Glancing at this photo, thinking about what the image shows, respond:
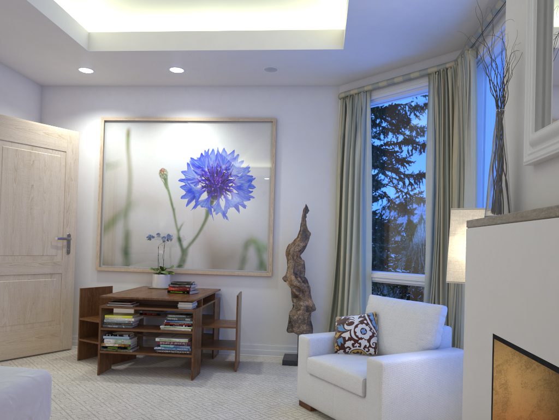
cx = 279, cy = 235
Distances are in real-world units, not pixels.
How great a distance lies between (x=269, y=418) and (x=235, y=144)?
8.43ft

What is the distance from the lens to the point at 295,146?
4.48 metres

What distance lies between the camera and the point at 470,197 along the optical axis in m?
3.19

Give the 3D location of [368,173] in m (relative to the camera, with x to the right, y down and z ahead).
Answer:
(0.76, -0.54, 4.13)

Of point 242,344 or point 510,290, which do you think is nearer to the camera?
point 510,290

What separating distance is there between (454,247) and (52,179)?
360cm

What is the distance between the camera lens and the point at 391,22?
10.4 ft

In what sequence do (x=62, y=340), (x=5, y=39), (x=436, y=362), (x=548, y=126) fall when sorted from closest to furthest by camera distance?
(x=548, y=126)
(x=436, y=362)
(x=5, y=39)
(x=62, y=340)

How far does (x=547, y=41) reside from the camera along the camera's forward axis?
1.34 meters

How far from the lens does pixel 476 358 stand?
5.23ft

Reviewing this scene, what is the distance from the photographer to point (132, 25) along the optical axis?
386 centimetres

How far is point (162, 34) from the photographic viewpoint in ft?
12.3

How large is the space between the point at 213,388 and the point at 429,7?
2.87m

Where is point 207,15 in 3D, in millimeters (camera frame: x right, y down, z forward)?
(-559, -1705, 3737)

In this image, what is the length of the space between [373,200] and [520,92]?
2.68m

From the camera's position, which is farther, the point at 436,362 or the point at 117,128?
the point at 117,128

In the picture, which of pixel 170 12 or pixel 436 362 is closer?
pixel 436 362

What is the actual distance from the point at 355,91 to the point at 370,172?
2.38ft

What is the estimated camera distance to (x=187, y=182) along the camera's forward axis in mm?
4551

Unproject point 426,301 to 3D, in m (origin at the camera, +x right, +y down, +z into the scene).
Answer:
(1.11, 0.49, 3.65)

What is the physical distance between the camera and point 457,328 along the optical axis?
3331 millimetres

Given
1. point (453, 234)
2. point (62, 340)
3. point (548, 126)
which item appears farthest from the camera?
point (62, 340)

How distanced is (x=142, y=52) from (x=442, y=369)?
10.3ft
